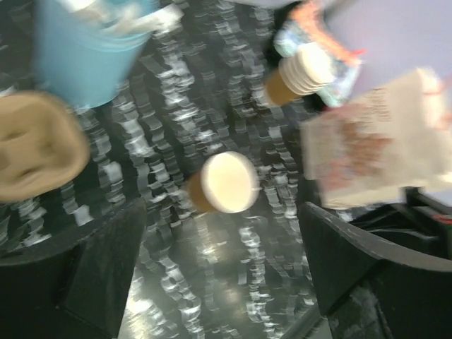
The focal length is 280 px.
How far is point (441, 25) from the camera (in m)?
0.70
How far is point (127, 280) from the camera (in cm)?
12.2
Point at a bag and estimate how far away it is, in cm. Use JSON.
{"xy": [377, 145], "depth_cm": 53.3}
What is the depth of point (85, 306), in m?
0.09
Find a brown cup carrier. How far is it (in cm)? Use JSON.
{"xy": [44, 148], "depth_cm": 32.7}
